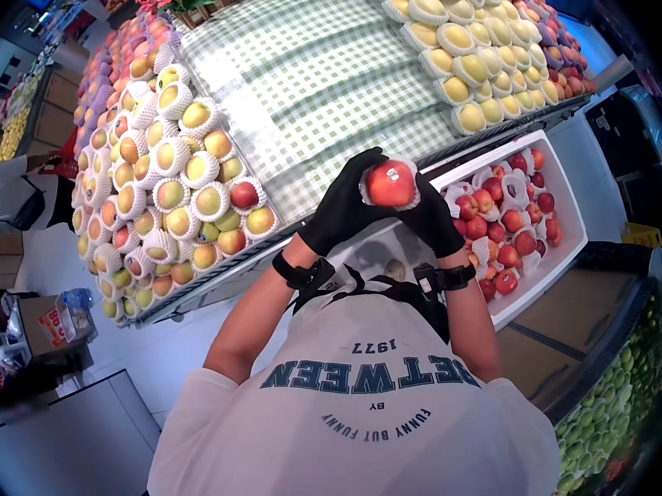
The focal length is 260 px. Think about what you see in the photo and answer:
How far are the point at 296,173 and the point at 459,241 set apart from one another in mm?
412

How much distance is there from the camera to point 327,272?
1.409 feet

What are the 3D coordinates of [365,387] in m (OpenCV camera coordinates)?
(0.038, 0.144, 0.235)

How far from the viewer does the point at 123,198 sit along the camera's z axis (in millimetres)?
436

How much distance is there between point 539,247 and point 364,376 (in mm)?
869

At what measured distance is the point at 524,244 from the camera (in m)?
0.661

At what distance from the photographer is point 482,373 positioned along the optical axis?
1.052 feet

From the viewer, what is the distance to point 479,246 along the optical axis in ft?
2.241

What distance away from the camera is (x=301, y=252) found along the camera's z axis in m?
0.367

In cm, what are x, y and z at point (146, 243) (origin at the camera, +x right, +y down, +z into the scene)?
(-44.0, -1.7, 49.9)

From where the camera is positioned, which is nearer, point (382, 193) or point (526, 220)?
point (382, 193)

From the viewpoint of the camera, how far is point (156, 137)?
1.409 feet

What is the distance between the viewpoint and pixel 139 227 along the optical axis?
512 millimetres

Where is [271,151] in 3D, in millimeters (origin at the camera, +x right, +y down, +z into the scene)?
(-140, -235, 580)

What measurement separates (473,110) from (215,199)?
0.662 meters

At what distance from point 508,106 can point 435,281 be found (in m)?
0.601

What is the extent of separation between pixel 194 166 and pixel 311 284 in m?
0.352

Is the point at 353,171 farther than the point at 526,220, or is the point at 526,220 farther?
the point at 526,220

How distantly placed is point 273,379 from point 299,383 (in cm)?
3.2

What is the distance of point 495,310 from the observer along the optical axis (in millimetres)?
664
